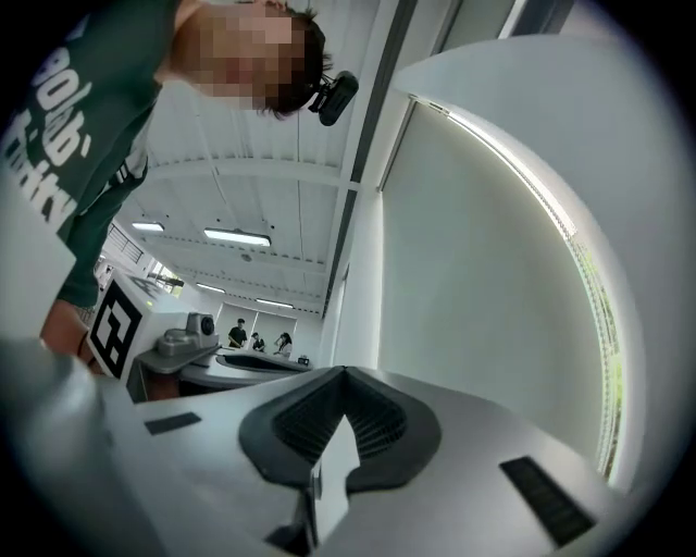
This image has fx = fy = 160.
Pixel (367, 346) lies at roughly 74.9 centimeters from the camera.
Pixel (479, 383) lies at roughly 21.4 centimeters from the camera.
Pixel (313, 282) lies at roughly 374.1 centimeters from the camera.
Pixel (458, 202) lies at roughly 36.0 centimeters from the camera.
